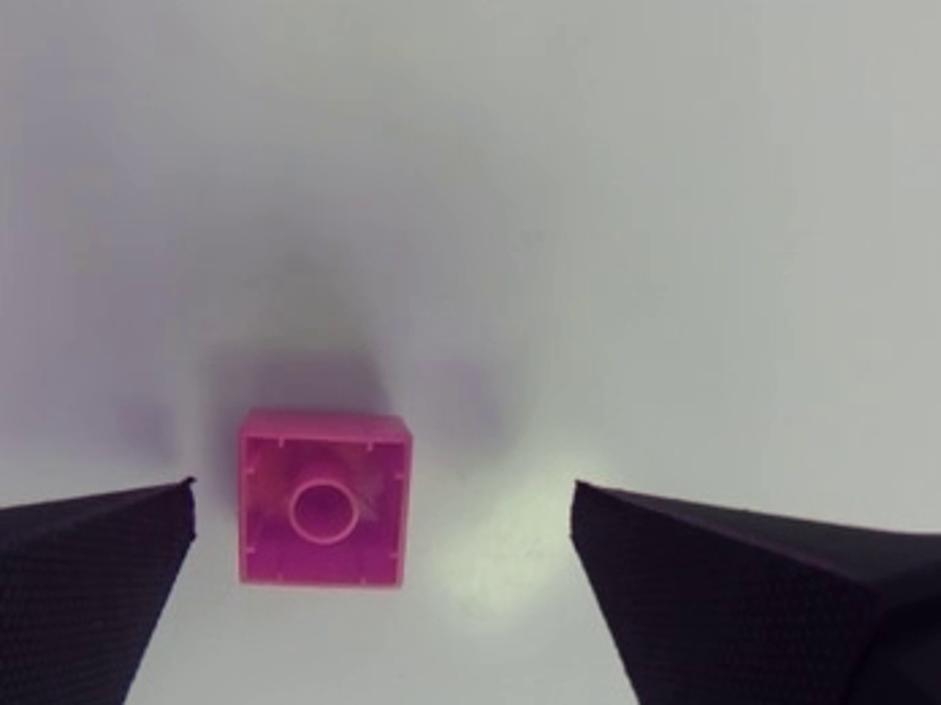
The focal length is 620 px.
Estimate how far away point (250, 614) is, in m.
0.13
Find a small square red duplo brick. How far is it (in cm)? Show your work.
Location: (321, 456)
Endpoints: (240, 496), (406, 500)
Size in pixels = √((406 - 240)² + (500 - 496)²) = 166 px
Physical size ≈ 3.1 cm
Distance = focal length × physical size / size in pixels = 620 × 3.1 / 166 = 11.6 cm
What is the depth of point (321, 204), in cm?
12.8
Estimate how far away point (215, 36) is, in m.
0.12
